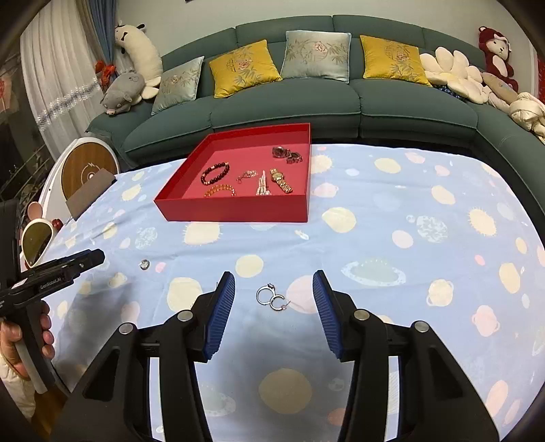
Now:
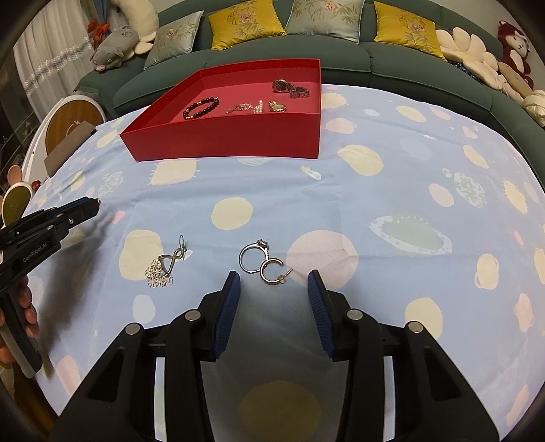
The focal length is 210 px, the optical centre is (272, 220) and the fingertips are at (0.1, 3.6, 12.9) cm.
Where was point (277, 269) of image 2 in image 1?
[280, 301]
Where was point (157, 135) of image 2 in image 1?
[186, 205]
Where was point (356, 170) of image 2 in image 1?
[334, 229]
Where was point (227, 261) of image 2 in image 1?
[248, 298]
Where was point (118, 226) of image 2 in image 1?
[162, 274]
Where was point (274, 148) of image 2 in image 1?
[275, 217]
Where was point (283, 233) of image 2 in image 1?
[284, 278]
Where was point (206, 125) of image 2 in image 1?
[225, 202]
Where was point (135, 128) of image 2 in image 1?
[167, 196]
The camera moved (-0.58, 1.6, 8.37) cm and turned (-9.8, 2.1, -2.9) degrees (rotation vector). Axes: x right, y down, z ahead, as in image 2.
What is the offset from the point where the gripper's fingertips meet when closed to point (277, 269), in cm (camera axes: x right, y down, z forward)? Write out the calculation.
In image 1: (280, 301)
Lens distortion: small
With the camera's turn undone = (280, 301) rotated by (9.8, -2.1, 2.9) degrees = (269, 262)
Disparity in x = 269 - 277 = -8 px, too small to triangulate
Depth ≈ 13.5 cm
Right of the camera = (x - centre x) * depth / focal length = (277 - 272) * 13.5 / 210 = 0.3 cm
Down from the camera = (y - centre y) * depth / focal length = (269 - 220) * 13.5 / 210 = 3.1 cm
Offset = (right, down, depth) - fingertips = (0.3, 3.1, 13.5) - (0.1, 3.6, 12.9) = (0.2, -0.5, 0.6) cm
Between the fingers? maybe
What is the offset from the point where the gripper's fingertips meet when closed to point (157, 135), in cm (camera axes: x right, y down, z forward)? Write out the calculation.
In image 1: (186, 205)
Lens distortion: too large to triangulate
Depth ≈ 19.4 cm
Right of the camera ≈ -12.8 cm
Down from the camera ≈ -9.5 cm
Offset = (right, down, depth) - fingertips = (-12.8, -9.5, 19.4) - (0.1, 3.6, 12.9) = (-12.9, -13.1, 6.5) cm
Between the fingers? no
